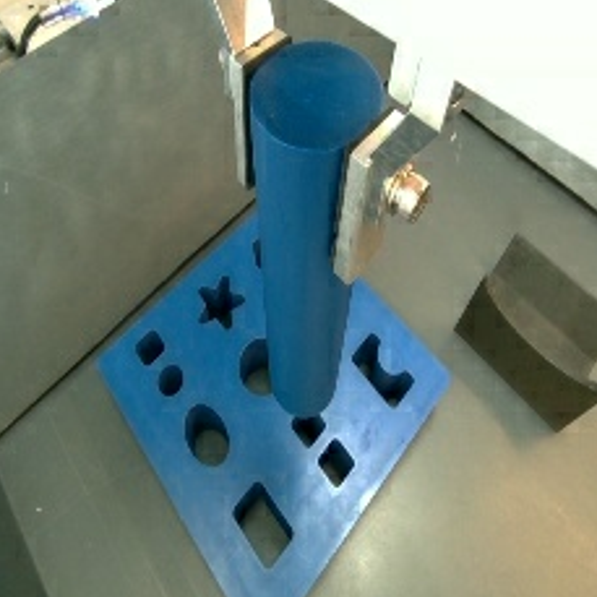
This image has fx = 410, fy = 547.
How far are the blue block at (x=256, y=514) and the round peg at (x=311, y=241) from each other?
Around 27.4 centimeters
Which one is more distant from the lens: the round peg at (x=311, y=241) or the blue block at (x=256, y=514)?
The blue block
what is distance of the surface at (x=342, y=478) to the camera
Around 36.9 centimeters
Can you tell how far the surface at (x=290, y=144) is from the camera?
Around 11.1 centimeters
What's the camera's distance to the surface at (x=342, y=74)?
Around 12.5 centimeters
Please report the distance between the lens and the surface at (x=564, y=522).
Around 37.3 centimeters
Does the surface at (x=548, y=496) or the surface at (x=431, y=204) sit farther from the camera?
The surface at (x=431, y=204)
